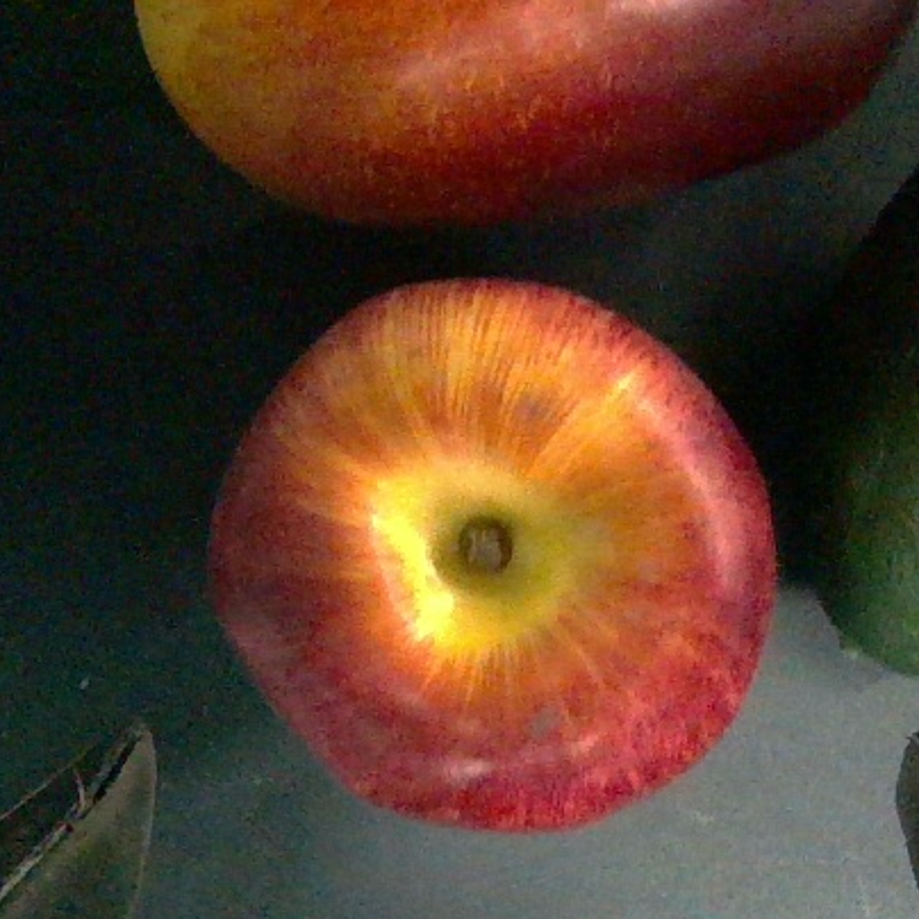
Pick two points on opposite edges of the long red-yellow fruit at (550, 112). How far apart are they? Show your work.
True size: about 9.6 cm
Opposite edges: (180, 112), (849, 112)
Size in the image = 849 - 180 = 669 px
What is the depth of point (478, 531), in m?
0.108
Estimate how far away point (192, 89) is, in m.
0.120
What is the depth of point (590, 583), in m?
0.107
